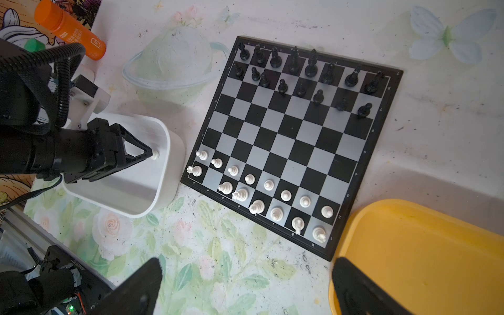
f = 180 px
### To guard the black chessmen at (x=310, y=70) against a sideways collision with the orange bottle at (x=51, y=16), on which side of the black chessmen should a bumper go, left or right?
Left.

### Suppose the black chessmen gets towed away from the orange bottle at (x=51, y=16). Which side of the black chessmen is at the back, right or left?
Left.

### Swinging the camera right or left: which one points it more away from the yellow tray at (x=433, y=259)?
Left.

